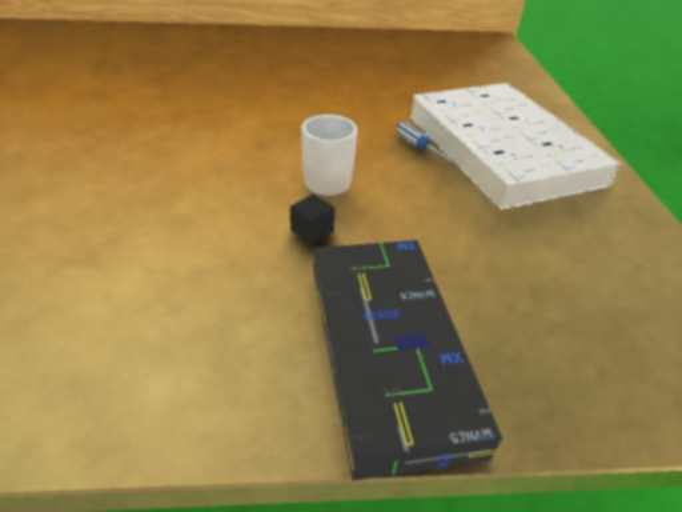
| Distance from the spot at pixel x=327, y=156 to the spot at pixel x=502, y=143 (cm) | 22.6 |
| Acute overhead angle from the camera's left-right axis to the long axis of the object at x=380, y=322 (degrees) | 80 |
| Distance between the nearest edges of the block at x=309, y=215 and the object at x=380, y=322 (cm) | 3.9 |
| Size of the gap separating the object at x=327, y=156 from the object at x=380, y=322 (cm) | 12.1 |
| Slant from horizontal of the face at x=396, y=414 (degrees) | 0 |
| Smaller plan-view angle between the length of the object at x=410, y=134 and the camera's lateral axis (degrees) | 56 |
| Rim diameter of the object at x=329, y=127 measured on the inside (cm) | 5.2 |
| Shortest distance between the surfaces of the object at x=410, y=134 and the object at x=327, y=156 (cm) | 11.1 |
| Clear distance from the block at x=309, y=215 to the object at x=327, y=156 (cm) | 4.1 |
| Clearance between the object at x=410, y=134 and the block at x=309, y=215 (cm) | 19.2 |
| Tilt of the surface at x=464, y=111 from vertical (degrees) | 90 |
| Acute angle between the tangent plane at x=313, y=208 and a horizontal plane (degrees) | 1 |
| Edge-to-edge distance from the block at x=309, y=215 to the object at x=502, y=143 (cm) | 19.1 |
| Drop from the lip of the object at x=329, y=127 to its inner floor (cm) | 6.4 |
